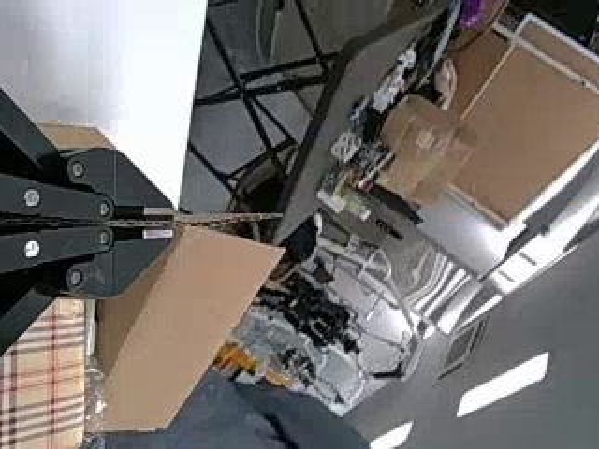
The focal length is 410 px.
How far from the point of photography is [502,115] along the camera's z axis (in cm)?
281.5

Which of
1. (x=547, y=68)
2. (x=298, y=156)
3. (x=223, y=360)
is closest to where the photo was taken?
(x=298, y=156)

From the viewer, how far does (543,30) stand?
7.918 ft

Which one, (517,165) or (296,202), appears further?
(517,165)

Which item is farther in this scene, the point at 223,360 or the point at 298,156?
the point at 223,360

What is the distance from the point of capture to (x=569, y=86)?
2.453 metres

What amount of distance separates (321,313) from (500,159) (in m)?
1.814

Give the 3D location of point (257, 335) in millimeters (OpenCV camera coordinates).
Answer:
(-470, 1277, 4701)

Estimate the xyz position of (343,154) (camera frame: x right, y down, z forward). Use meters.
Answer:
(0.130, -0.205, 1.175)

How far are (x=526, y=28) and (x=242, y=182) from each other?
2156 millimetres

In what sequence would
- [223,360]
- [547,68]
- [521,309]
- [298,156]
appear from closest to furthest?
[298,156] → [547,68] → [521,309] → [223,360]

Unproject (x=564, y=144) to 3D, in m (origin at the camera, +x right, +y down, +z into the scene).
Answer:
(1.844, -0.556, 2.650)

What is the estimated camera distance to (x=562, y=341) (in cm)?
317.4

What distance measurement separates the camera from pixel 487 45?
8.627 feet

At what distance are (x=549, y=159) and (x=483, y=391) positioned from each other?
2293 millimetres

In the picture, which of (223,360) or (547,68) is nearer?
(547,68)

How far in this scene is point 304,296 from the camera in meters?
2.985

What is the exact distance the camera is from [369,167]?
1391mm

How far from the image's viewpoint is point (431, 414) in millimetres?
4527

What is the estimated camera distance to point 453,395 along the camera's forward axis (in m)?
4.348

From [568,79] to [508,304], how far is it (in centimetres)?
297.4

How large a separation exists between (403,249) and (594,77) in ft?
8.536

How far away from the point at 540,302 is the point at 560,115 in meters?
2.235
